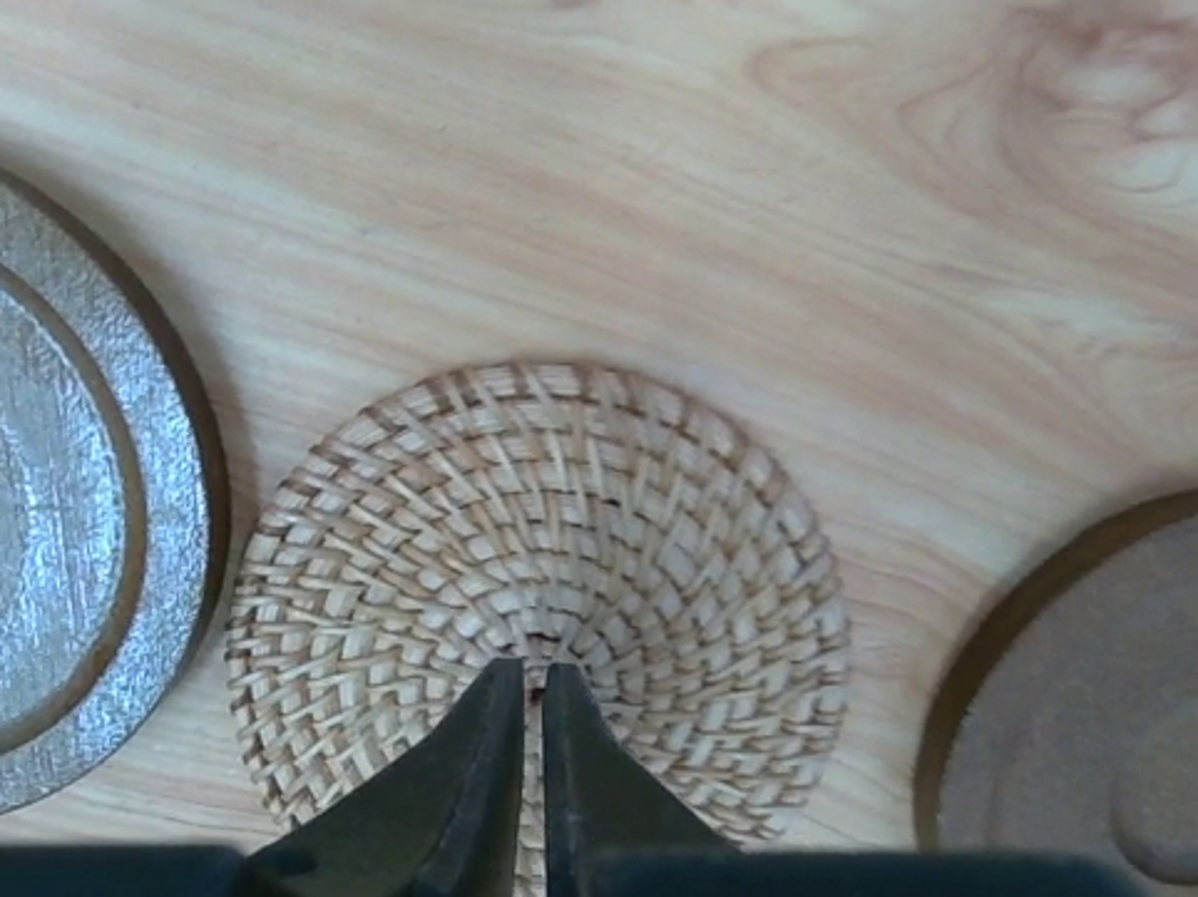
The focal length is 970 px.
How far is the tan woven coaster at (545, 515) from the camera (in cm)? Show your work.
Physical size ≈ 10.3 cm
Opposite edges: (236, 587), (847, 610)
Size in the image = √((847 - 236)² + (610 - 587)²) = 611 px
Distance = focal length × physical size / size in the image = 970 × 10.3 / 611 = 16.4 cm
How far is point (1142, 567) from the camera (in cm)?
16.5
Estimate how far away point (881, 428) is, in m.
0.161
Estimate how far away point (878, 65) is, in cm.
14.5
